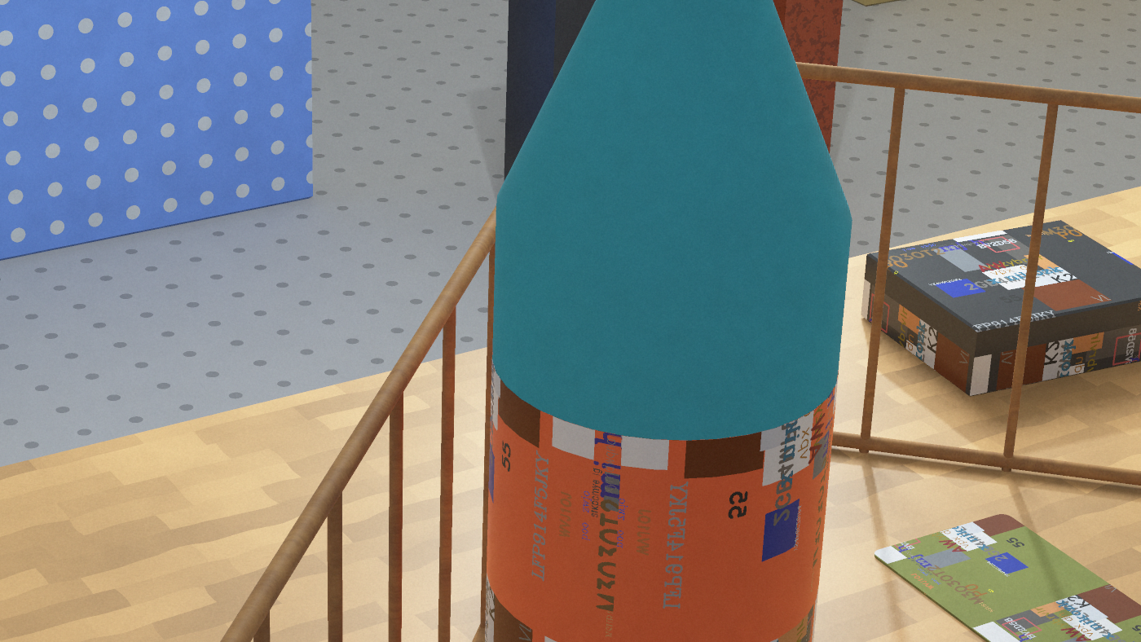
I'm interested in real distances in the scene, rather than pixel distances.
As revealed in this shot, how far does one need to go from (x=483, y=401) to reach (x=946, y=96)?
284.1 centimetres

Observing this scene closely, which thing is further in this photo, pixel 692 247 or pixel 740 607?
pixel 740 607

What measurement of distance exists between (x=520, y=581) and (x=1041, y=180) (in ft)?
0.98

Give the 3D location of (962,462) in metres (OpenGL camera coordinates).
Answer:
(0.130, -0.047, -0.814)

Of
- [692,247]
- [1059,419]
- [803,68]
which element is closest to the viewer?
[692,247]

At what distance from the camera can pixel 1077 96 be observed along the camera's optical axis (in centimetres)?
75.4

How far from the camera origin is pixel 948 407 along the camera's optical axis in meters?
0.85

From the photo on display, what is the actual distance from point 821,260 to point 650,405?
0.05 meters

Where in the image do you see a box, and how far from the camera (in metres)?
[982,301], 0.871 metres

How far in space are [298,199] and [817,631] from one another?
8.137ft

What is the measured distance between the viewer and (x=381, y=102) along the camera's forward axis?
349.4 cm

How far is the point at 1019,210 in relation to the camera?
10.544 feet

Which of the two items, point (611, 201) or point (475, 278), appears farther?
point (475, 278)

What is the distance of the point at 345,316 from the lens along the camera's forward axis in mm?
2846

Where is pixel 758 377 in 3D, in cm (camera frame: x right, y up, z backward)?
(3.9, -1.2, -50.3)

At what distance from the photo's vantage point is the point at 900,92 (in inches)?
30.15

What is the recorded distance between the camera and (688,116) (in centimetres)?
48.8

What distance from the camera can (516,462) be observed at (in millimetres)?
526
